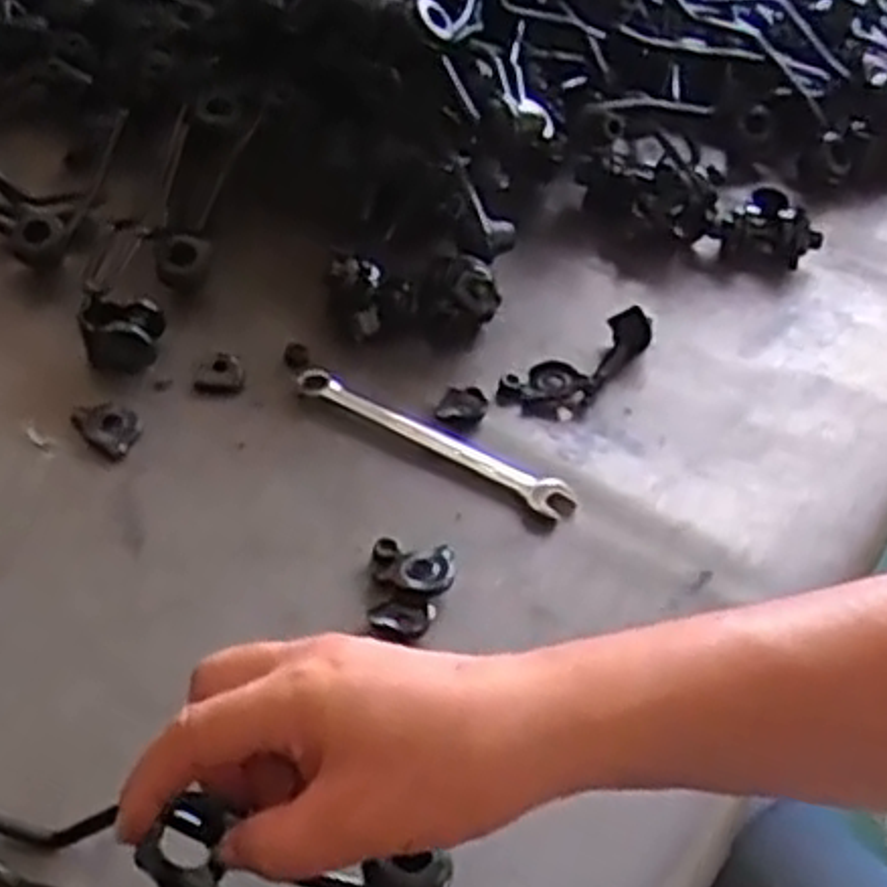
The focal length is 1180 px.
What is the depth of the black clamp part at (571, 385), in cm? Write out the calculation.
Edges: (500, 404), (651, 319)
Physical size parallel to the image plane ≈ 10.1 cm
Apparent size = √((651 − 500)² + (404 − 319)²) = 173 px
Depth = focal length × physical size / apparent size = 1180 × 10.1 / 173 = 68.9 cm
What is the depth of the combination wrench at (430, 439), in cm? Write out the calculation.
Edges: (300, 374), (575, 511)
Physical size parallel to the image plane ≈ 16.7 cm
Apparent size = √((575 − 300)² + (511 − 374)²) = 307 px
Depth = focal length × physical size / apparent size = 1180 × 16.7 / 307 = 64.2 cm
